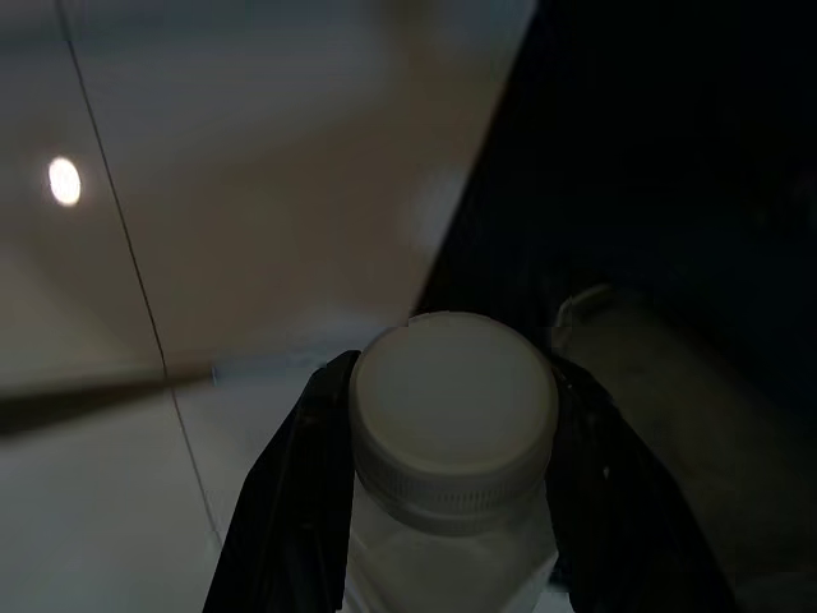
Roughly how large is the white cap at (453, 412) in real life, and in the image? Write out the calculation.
True size ≈ 3.9 cm
Edges: (453, 313), (453, 533)
Apparent size = 533 - 313 = 220 px
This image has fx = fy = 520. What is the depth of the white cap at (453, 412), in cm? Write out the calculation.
Distance = focal length * true size / apparent size = 520 * 3.9 / 220 = 9.2 cm
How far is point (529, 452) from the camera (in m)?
0.080
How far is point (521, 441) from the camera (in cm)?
8.1
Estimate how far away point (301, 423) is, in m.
0.079
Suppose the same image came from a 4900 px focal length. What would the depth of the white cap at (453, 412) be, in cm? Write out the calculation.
Distance = focal length * true size / apparent size = 4900 * 3.9 / 220 = 86.9 cm
